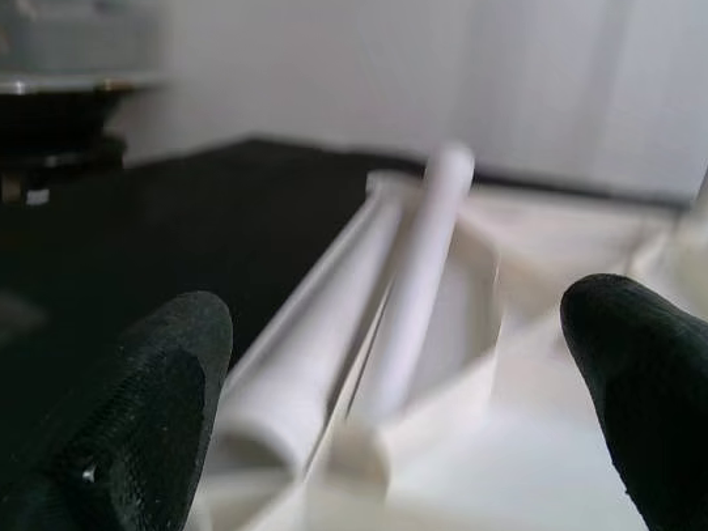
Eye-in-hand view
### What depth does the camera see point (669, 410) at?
Approximately 0.072 m.

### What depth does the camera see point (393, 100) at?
Approximately 0.846 m.

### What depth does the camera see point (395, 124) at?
Approximately 0.857 m.

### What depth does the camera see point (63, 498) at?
Approximately 0.057 m.

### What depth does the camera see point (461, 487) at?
Approximately 0.212 m.

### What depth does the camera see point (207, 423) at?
Approximately 0.087 m.

